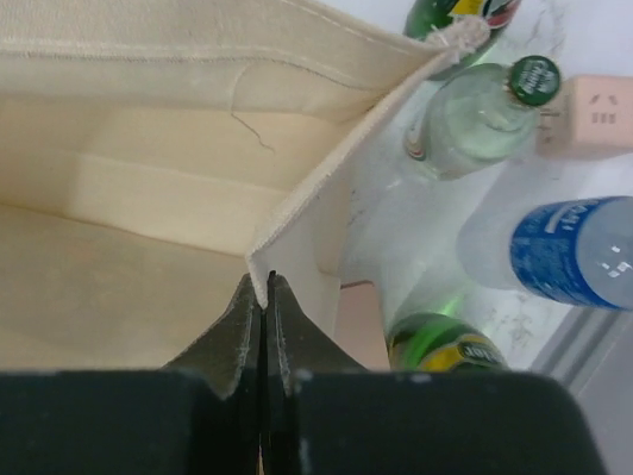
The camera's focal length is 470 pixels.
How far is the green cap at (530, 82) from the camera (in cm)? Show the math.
Actual size ≈ 2.6 cm
Opposite edges: (516, 97), (552, 62)
Size in pixels = √((552 - 516)² + (97 - 62)²) = 50 px
Depth = focal length × actual size / size in pixels = 470 × 2.6 / 50 = 24.4 cm
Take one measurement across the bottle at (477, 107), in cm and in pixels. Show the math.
Actual size ≈ 6.3 cm
Opposite edges: (450, 80), (518, 148)
Size in pixels = √((518 - 450)² + (148 - 80)²) = 96 px
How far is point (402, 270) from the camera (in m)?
0.404
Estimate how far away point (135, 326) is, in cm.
25.5
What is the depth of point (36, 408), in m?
0.033
